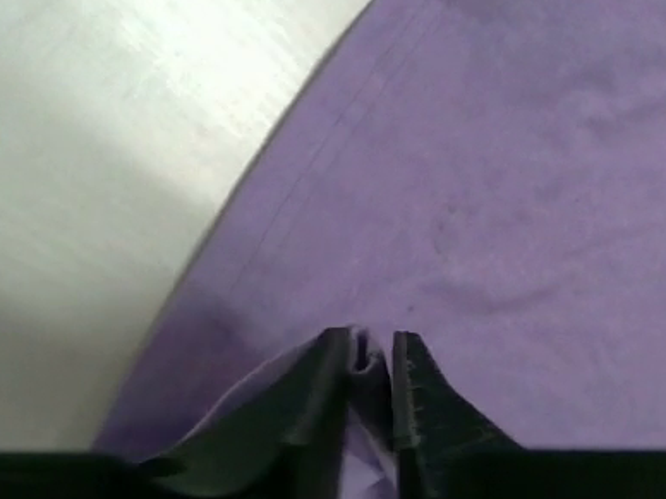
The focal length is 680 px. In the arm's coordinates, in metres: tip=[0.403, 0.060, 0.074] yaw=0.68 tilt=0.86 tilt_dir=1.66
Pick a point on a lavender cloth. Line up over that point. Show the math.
Lavender cloth: pixel (596, 156)
Where the gripper would land: (262, 289)
Error right in the picture ≈ 0.136 m
Error up in the picture ≈ 0.036 m
Picture right, in the arm's axes = (cos(yaw), sin(yaw)) = (cos(0.68), sin(0.68)) = (0.778, 0.629)
Picture up, in the arm's axes = (-sin(yaw), cos(yaw)) = (-0.629, 0.778)
Move = error right · picture right + error up · picture up = 0.136 · (0.778, 0.629) + 0.036 · (-0.629, 0.778) = (0.083, 0.114) m
New position = tip + move = (0.403, 0.060) + (0.083, 0.114) = (0.486, 0.174) m
Length of the move = √(0.083² + 0.114²) = 0.141 m
Lined up already (within 0.02 m)? 0.141 ≥ 0.02, so no
